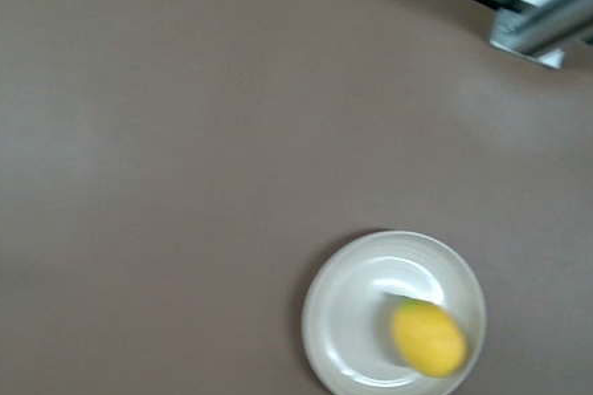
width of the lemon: 3.3 inches
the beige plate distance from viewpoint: 22.0 inches
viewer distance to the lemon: 20.1 inches
